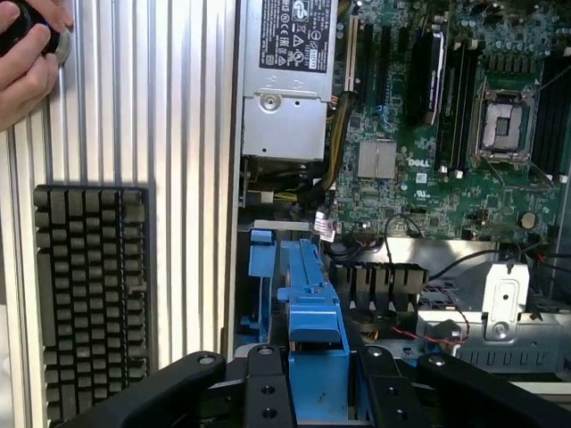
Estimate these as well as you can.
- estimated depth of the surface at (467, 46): 15.7 in
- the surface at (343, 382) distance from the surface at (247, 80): 8.6 in
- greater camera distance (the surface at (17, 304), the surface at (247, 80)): the surface at (17, 304)
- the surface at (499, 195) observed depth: 17.4 in
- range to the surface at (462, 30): 16.1 in
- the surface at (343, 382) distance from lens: 4.5 in
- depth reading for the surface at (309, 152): 10.7 in
